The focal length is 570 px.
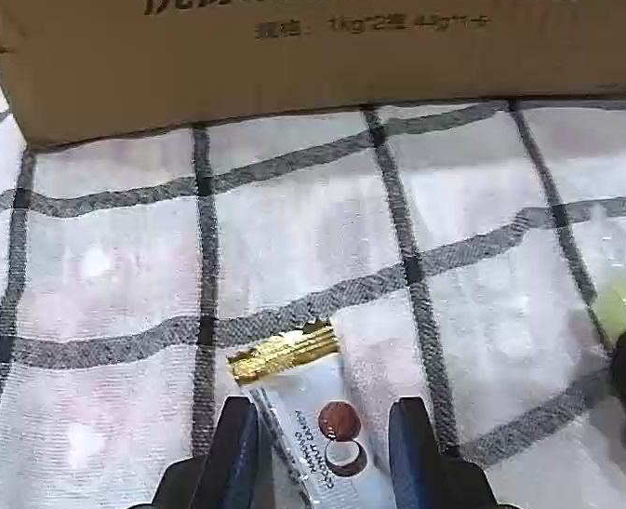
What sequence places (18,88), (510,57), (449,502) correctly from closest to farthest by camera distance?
(449,502)
(18,88)
(510,57)

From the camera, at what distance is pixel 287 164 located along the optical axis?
0.583 ft

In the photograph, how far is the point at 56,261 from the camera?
0.16 meters

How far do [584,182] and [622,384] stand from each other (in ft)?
0.32

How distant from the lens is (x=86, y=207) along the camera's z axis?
168 mm

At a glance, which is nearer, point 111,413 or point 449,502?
point 449,502

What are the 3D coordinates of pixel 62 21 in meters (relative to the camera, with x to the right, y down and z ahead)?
(-0.070, -0.065, 0.140)

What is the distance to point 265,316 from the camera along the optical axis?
14.6cm

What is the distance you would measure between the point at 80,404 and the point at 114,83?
9.5 centimetres

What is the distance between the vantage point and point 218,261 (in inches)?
6.14

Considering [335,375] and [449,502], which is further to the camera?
[335,375]

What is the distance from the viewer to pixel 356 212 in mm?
166

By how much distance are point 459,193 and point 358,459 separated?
0.09m

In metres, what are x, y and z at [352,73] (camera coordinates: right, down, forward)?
(0.013, -0.058, 0.177)

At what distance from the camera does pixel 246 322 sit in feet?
0.48

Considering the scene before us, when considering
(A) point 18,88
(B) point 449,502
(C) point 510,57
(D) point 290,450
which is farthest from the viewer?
(C) point 510,57

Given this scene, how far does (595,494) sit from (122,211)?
152 mm

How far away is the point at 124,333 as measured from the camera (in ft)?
0.47

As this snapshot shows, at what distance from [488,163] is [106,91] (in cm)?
12.4

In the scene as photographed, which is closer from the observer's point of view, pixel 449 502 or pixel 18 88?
pixel 449 502

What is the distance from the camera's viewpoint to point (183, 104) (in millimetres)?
177

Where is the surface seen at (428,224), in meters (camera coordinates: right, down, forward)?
(0.033, -0.009, 0.164)

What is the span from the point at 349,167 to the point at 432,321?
57 millimetres
